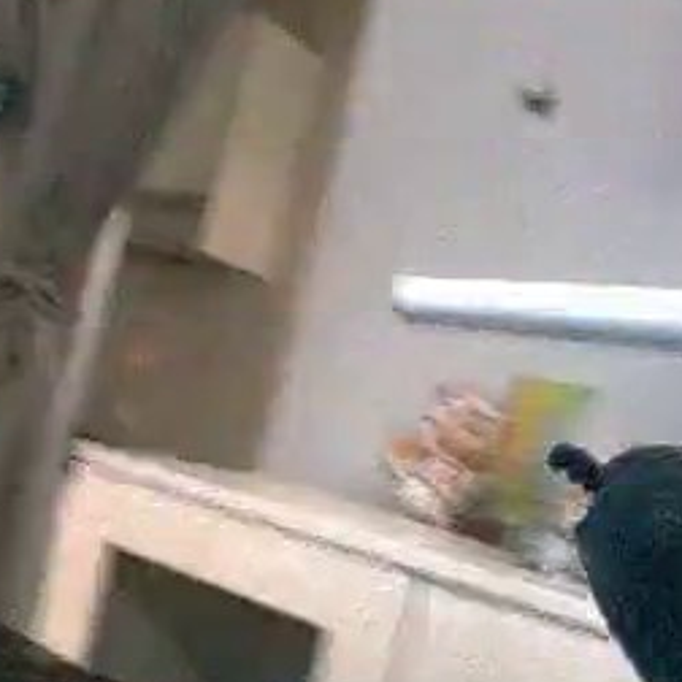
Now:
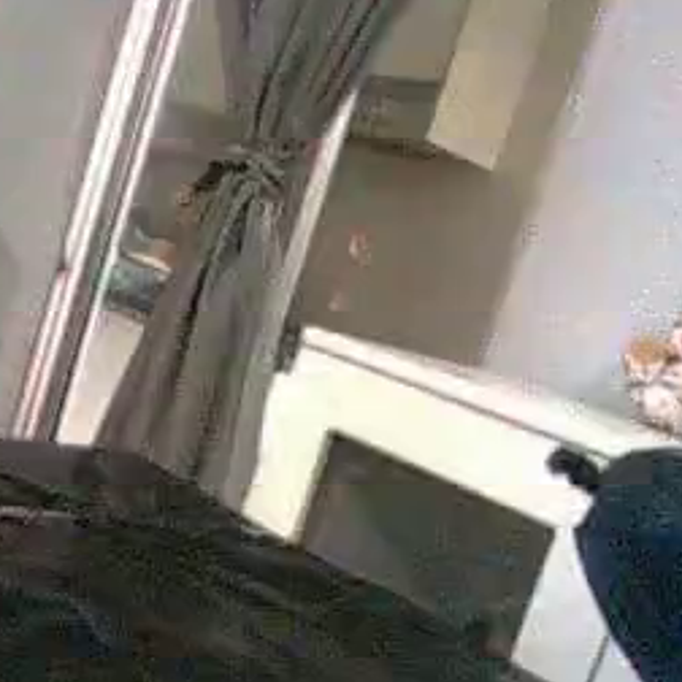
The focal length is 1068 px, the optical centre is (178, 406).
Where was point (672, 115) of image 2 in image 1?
[409, 228]
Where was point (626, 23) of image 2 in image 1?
[363, 146]
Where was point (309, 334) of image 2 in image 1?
[88, 451]
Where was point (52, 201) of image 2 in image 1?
out of view
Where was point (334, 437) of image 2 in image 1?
[116, 551]
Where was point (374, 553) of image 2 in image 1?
[164, 664]
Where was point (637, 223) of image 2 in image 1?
[386, 328]
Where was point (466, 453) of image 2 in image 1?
[242, 559]
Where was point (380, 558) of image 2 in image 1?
[170, 669]
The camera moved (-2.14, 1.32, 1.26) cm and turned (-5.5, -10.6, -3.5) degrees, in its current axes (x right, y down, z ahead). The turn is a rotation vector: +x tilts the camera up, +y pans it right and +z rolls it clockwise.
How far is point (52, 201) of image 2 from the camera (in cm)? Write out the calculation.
In image 1: out of view, so can't triangulate
Estimated depth ≈ 173.1 cm
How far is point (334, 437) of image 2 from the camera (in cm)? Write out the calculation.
In image 1: (116, 551)
Lens distortion: small
Corrected for the turn = (116, 551) rotated by (5.5, 10.6, 3.5) degrees = (308, 450)
Disparity in x = 308 − 334 = -26 px
Pixels from centre = 308 − 178 = 130 px
Depth = (focal length × move right − pixels from centre × move ahead) / disparity = (1068 × (-2.14) − 130 × 1.26) / (-26) = (-2285.52 − 163.8) / (-26) = -2449.32 / (-26) = 94.2 cm
